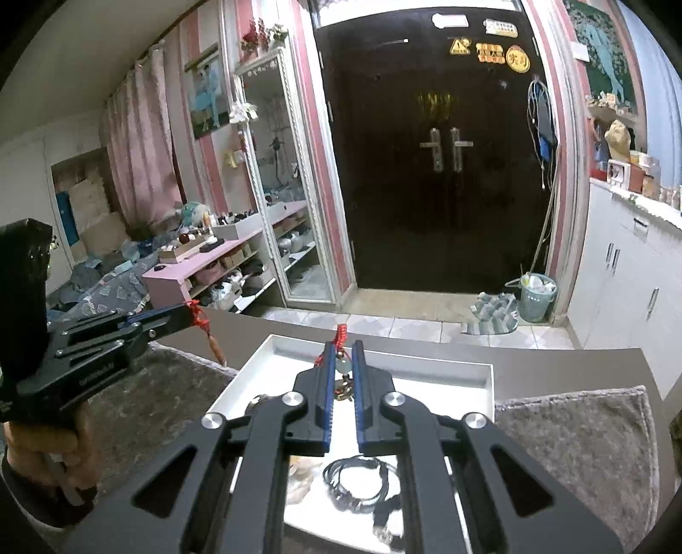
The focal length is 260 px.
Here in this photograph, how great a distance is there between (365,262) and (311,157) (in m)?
0.877

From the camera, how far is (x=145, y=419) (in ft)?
0.945

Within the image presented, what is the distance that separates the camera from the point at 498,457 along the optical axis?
0.052 metres

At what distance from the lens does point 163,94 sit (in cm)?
137.3

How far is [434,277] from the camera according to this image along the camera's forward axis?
1785 millimetres

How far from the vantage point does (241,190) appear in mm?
1628

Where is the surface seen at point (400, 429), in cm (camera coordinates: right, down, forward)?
(1.8, 4.5, 6.8)

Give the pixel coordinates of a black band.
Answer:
(362, 473)

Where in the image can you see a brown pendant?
(216, 346)

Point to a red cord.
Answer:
(341, 332)

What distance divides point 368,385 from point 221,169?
6.302ft

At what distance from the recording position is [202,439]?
57 mm

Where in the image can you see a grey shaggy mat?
(588, 434)

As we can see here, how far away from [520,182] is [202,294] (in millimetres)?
1995

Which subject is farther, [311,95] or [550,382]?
[311,95]

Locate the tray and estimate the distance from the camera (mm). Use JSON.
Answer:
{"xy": [447, 370], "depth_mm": 302}

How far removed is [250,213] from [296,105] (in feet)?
2.441

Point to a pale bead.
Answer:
(343, 365)

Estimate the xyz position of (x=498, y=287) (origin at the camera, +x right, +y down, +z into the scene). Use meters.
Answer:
(1.102, 0.054, 1.620)

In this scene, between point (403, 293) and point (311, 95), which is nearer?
point (311, 95)

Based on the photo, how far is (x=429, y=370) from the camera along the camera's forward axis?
1.028 ft

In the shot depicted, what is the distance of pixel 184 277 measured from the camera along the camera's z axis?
1117 millimetres

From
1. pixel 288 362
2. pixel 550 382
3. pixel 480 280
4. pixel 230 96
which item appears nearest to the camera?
pixel 550 382
